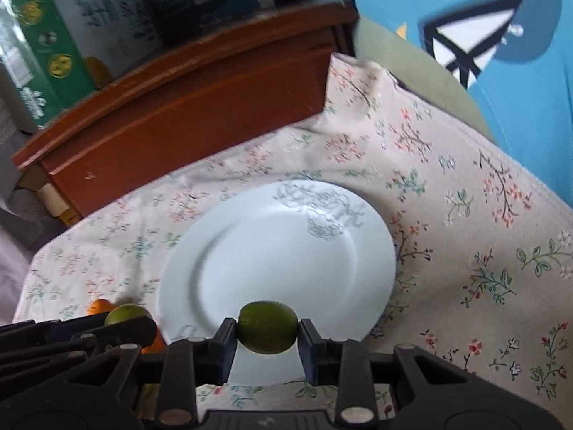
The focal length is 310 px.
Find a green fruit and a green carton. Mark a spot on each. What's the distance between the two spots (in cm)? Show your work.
Green fruit: pixel (266, 325), depth ≈ 13.6 cm
Green carton: pixel (58, 74), depth ≈ 25.9 cm
Gap across the image ≈ 34.6 cm
Depth gap = 25.9 − 13.6 = 12.3 cm
Distance = √(gap across the image² + depth gap²) = √(34.6² + 12.3²) = 36.7 cm
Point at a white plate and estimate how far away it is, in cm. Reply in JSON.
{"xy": [310, 246], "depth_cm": 26.3}
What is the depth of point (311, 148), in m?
0.35
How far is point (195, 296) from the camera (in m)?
0.26
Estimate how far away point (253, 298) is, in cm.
24.7
